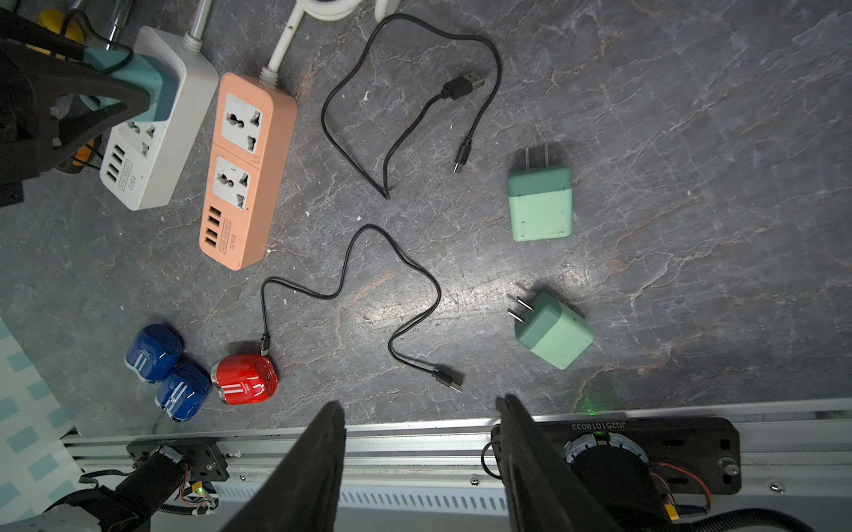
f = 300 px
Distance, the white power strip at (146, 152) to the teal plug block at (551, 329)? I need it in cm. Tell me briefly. Around 38.7 centimetres, point to point.
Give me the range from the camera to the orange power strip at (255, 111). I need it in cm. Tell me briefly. About 23.6 centimetres from the camera.
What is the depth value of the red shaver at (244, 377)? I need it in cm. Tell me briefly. About 33.3 centimetres from the camera.
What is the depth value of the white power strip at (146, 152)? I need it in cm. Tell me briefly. 27.6 centimetres from the camera.
